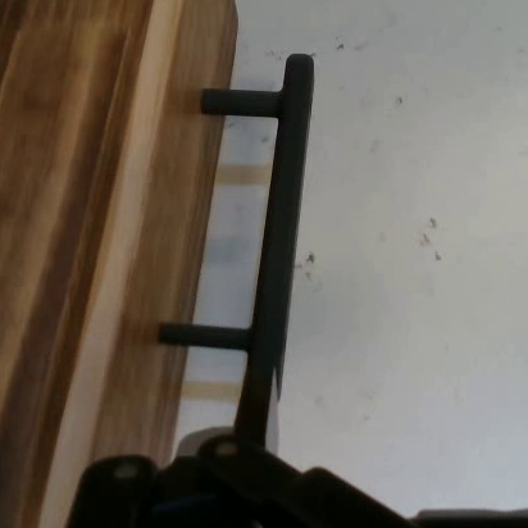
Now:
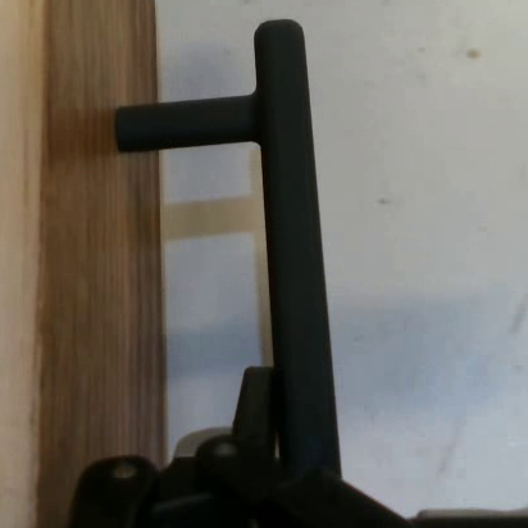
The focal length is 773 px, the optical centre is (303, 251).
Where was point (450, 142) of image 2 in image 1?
out of view
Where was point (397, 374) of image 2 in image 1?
out of view
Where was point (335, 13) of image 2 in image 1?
out of view
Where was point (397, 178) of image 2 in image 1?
out of view
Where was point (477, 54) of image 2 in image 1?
out of view
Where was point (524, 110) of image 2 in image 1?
out of view
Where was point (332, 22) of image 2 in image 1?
out of view
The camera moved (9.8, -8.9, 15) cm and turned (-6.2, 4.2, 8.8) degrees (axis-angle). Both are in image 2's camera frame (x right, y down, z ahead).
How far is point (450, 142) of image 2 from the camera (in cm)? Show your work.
Same point in image 1: out of view, so can't triangulate
Depth ≈ 28.6 cm
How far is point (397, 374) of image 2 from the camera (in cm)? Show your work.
Same point in image 1: out of view, so can't triangulate
Depth ≈ 26.1 cm
